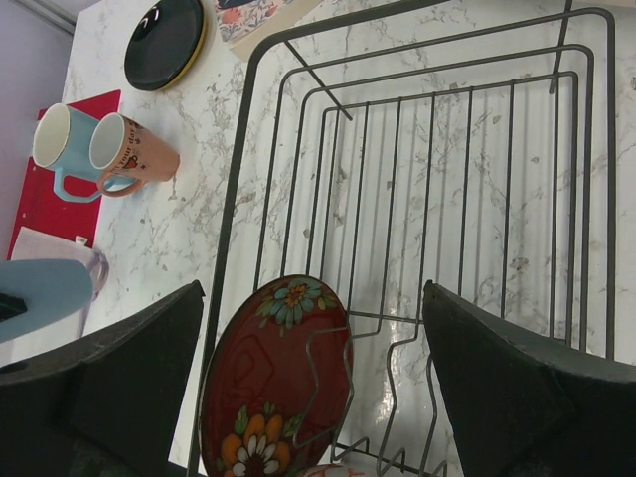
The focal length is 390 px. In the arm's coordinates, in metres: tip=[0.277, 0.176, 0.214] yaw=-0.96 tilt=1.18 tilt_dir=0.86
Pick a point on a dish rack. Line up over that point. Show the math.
Dish rack: at (363, 188)
Where the gripper would land: (436, 315)
Offset right in the image ≈ -0.058 m
Offset up in the image ≈ 0.120 m
Image right, in the arm's axes = (cos(yaw), sin(yaw)) = (cos(-0.96), sin(-0.96)) = (0.574, -0.819)
Image up, in the arm's axes = (-sin(yaw), cos(yaw)) = (0.819, 0.574)
Move = offset right * image right + offset up * image up = -0.058 * (0.574, -0.819) + 0.120 * (0.819, 0.574) = (0.065, 0.116) m
New position = tip + move = (0.277, 0.176) + (0.065, 0.116) = (0.342, 0.292) m
Distance to move = sqrt(0.065^2 + 0.116^2) = 0.133 m
Lined up already (within 0.02 m)? 0.133 >= 0.02, so no
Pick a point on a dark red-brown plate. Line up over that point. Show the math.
Dark red-brown plate: at (259, 388)
Where the gripper would land: (436, 315)
Offset right in the image ≈ -0.093 m
Offset up in the image ≈ -0.049 m
Image right, in the arm's axes = (cos(yaw), sin(yaw)) = (cos(-0.96), sin(-0.96)) = (0.574, -0.819)
Image up, in the arm's axes = (-sin(yaw), cos(yaw)) = (0.819, 0.574)
Move = offset right * image right + offset up * image up = -0.093 * (0.574, -0.819) + (-0.049) * (0.819, 0.574) = (-0.094, 0.048) m
New position = tip + move = (0.277, 0.176) + (-0.094, 0.048) = (0.183, 0.224) m
Distance to move = sqrt((-0.094)^2 + 0.048^2) = 0.106 m
Lined up already (within 0.02 m)? 0.106 >= 0.02, so no
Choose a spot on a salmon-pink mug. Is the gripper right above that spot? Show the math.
Salmon-pink mug: at (124, 149)
Where the gripper would land: (436, 315)
Offset right in the image ≈ -0.306 m
Offset up in the image ≈ 0.187 m
Image right, in the arm's axes = (cos(yaw), sin(yaw)) = (cos(-0.96), sin(-0.96)) = (0.574, -0.819)
Image up, in the arm's axes = (-sin(yaw), cos(yaw)) = (0.819, 0.574)
Move = offset right * image right + offset up * image up = -0.306 * (0.574, -0.819) + 0.187 * (0.819, 0.574) = (-0.022, 0.358) m
New position = tip + move = (0.277, 0.176) + (-0.022, 0.358) = (0.255, 0.534) m
Distance to move = sqrt((-0.022)^2 + 0.358^2) = 0.359 m
Lined up (within 0.02 m)? 0.359 >= 0.02, so no
